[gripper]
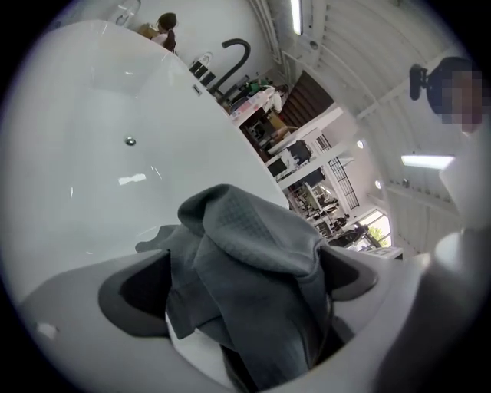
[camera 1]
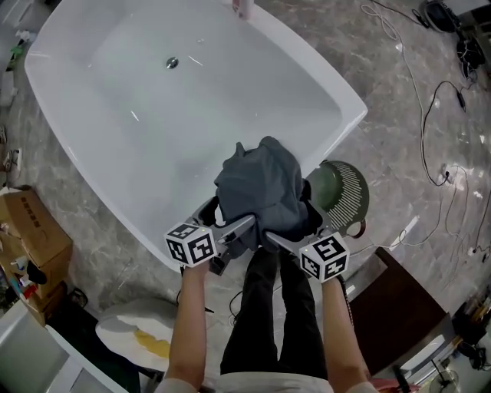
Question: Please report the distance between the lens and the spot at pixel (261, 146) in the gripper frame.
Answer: around 2.64 m

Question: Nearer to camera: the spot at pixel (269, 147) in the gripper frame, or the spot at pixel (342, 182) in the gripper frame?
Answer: the spot at pixel (269, 147) in the gripper frame

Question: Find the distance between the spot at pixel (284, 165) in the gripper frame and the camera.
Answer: around 2.21 m

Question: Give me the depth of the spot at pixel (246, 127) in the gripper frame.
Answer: around 2.42 m

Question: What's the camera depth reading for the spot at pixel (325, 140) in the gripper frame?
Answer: around 6.57 m

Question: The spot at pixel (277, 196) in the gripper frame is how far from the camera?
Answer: around 0.42 m

